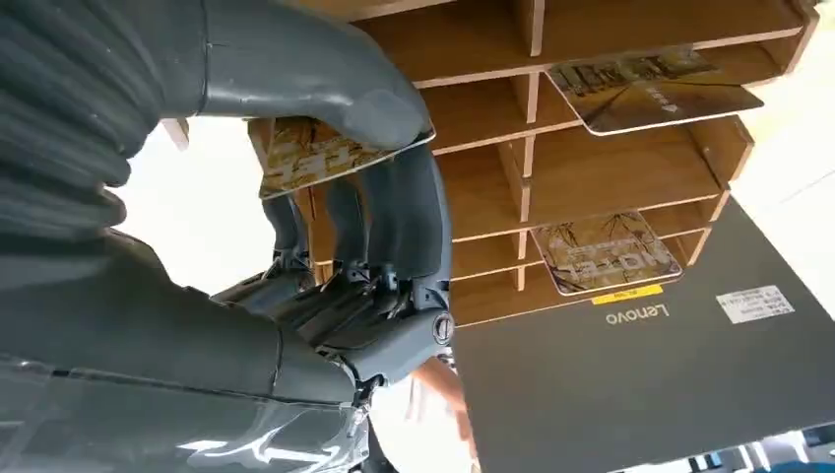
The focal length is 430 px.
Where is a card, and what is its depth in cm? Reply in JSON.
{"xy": [604, 251], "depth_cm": 19.3}
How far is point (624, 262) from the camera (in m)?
0.19
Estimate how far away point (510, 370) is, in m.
0.38
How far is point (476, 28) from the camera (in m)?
0.16
